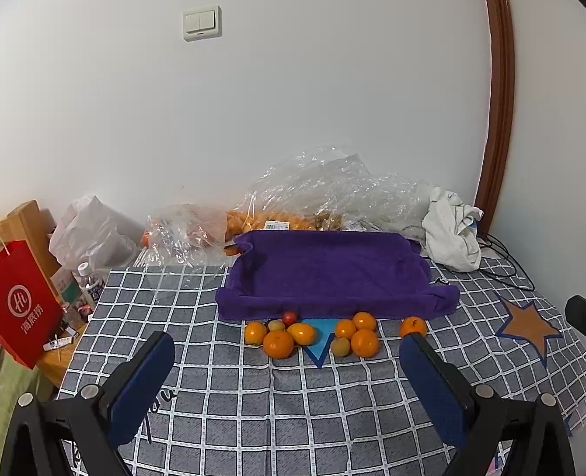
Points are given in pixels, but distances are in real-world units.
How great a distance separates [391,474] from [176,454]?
243 millimetres

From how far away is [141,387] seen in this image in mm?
71

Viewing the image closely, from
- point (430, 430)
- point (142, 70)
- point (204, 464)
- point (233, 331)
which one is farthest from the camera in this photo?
point (142, 70)

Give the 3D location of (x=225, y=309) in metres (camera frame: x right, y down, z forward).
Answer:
(-0.103, 0.108, 0.391)

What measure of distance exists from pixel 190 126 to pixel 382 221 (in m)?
0.52

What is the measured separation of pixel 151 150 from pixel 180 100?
0.15 meters

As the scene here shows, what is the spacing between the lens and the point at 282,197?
0.63 metres

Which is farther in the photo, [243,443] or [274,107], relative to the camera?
[274,107]

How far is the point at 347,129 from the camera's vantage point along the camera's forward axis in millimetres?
615

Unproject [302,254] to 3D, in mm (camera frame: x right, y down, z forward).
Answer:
(19, 33, 549)

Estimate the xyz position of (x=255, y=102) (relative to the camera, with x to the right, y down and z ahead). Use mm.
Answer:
(-85, -317, 569)

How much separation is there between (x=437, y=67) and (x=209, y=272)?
29.59 inches

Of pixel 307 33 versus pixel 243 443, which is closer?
pixel 243 443

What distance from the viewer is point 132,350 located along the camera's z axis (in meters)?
0.32

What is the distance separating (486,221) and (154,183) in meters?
0.99

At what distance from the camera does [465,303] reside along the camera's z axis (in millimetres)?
415

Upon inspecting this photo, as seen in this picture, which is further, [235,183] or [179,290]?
[235,183]

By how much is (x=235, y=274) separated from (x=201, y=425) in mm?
249

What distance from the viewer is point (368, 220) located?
60.4 cm

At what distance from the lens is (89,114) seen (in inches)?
20.29

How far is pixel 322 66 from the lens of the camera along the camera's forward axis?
0.53 meters

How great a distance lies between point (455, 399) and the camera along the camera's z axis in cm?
5.8

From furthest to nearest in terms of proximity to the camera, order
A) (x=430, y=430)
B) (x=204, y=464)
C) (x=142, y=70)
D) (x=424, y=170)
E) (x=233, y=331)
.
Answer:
1. (x=424, y=170)
2. (x=142, y=70)
3. (x=233, y=331)
4. (x=430, y=430)
5. (x=204, y=464)
